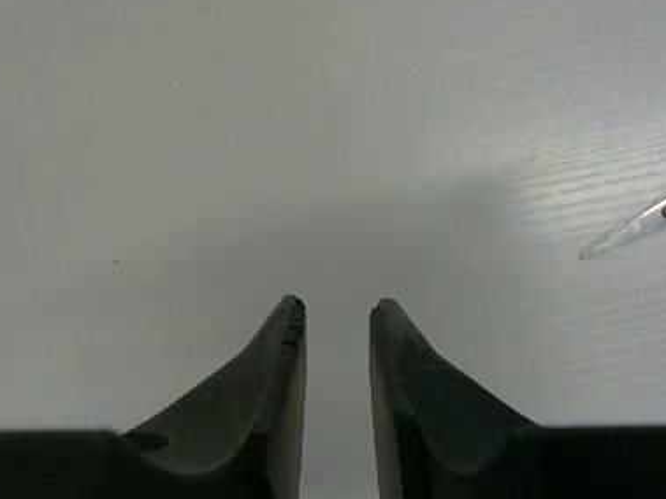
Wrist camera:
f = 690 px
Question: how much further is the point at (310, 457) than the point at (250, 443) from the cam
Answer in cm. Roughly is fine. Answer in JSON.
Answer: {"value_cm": 24}

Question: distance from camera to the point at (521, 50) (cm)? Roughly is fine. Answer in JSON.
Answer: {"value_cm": 29}

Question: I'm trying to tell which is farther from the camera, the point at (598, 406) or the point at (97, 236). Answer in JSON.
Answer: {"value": "point at (97, 236)"}

